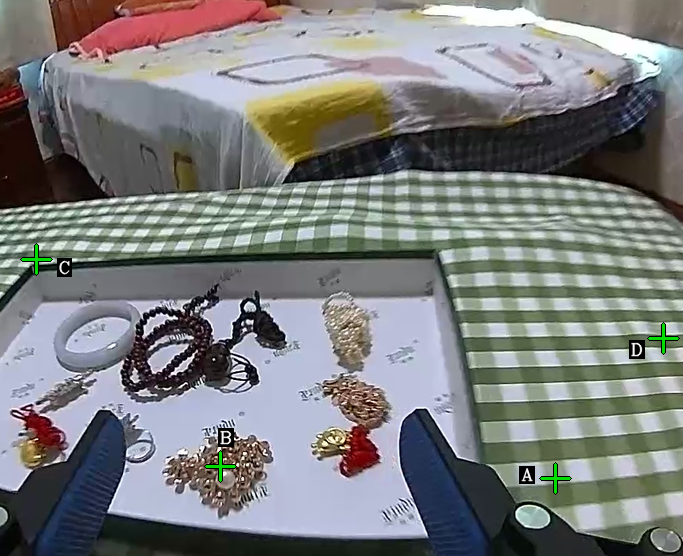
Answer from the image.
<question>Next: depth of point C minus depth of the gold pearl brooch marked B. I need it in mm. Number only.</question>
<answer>199</answer>
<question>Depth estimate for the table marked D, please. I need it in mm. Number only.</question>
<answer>303</answer>
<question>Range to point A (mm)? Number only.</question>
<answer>224</answer>
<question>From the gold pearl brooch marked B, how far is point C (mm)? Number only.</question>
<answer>339</answer>
